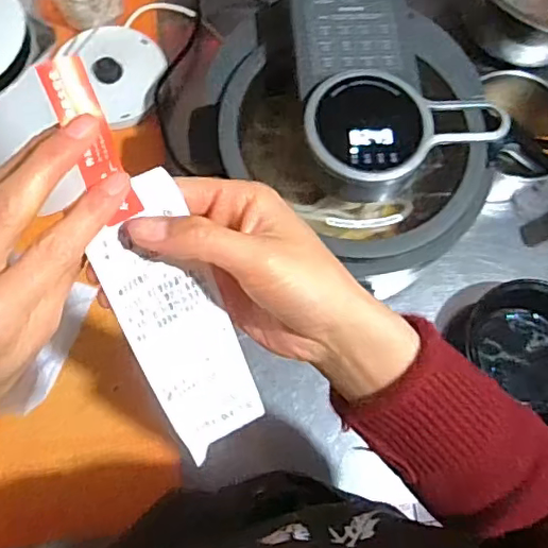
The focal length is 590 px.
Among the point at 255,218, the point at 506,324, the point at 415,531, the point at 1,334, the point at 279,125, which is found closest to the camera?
the point at 1,334

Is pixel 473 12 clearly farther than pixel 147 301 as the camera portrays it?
Yes

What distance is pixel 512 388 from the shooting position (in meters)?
0.740

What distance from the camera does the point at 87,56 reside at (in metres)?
0.765

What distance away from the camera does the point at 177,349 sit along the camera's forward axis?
1.035 feet

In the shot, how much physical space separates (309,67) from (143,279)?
0.362 meters

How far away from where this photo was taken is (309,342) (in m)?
0.314

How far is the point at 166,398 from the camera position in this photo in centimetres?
31.4

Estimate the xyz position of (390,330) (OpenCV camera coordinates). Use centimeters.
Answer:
(6.3, 3.1, 32.2)

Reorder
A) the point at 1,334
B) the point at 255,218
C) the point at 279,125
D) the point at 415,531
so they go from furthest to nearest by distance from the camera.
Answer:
the point at 279,125 > the point at 415,531 > the point at 255,218 > the point at 1,334

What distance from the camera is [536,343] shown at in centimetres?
73.2

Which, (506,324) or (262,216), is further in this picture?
(506,324)

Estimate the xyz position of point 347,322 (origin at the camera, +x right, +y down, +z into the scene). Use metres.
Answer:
(0.039, 0.025, 0.312)

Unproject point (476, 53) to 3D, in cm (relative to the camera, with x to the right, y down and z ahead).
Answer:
(28.8, -31.4, 84.0)

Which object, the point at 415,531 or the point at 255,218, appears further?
the point at 415,531

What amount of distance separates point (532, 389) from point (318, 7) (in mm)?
509

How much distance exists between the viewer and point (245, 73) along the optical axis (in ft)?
2.054

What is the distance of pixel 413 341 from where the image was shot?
1.083ft

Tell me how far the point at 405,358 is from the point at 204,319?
11.1cm

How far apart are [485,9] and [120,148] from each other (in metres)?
0.526

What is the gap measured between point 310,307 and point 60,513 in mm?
516

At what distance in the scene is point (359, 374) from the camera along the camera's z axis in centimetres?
32.8

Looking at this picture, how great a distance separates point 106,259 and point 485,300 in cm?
58.1
